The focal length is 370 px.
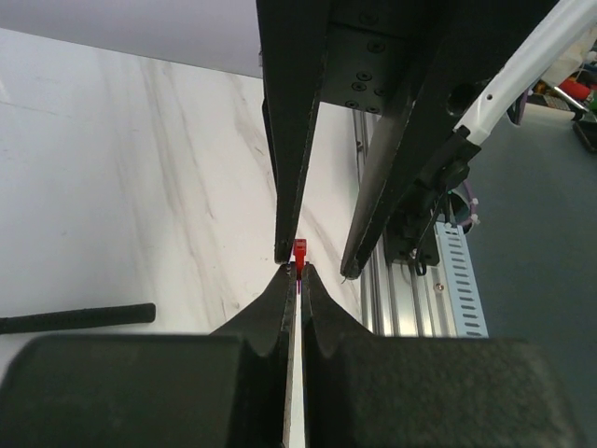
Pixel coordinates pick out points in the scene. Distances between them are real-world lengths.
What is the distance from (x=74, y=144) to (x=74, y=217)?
119 mm

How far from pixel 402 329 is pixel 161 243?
29.1 cm

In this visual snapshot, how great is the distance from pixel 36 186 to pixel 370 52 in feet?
1.489

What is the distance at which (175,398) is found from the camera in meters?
0.031

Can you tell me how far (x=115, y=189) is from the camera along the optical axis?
0.446 m

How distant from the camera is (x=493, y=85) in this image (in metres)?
0.361

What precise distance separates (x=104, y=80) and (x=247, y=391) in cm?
63.5

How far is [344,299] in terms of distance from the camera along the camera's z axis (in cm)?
42.2

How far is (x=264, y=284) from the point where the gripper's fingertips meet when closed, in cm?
26.8

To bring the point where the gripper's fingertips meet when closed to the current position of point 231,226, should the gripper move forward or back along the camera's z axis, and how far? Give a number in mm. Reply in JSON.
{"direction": "forward", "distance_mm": 298}

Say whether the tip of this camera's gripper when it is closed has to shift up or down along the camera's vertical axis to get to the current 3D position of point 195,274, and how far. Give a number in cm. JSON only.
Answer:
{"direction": "down", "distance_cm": 3.6}

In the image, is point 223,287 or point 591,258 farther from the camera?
point 591,258

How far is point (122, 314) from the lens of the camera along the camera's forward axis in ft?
1.153

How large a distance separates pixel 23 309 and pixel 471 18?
1.396 ft

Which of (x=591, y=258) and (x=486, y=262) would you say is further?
(x=591, y=258)

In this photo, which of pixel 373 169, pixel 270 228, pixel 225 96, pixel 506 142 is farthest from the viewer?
pixel 506 142

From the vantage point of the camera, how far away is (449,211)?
0.518 m

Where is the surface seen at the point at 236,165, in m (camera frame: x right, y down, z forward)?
(-0.086, -0.083, 0.504)

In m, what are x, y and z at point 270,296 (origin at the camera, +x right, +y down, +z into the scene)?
(-0.008, 0.021, 0.106)

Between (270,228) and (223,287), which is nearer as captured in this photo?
(223,287)

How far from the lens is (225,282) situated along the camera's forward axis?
40.4 cm

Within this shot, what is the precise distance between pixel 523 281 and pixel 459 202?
13.7 centimetres

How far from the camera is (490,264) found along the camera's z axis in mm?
486

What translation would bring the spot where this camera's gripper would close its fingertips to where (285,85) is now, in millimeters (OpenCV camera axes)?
(2, -61, -39)

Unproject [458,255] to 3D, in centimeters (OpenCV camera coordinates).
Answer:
(21.3, 3.9, 48.4)

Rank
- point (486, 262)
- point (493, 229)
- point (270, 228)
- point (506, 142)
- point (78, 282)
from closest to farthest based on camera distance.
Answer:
point (78, 282) → point (270, 228) → point (486, 262) → point (493, 229) → point (506, 142)

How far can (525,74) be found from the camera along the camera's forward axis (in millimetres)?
349
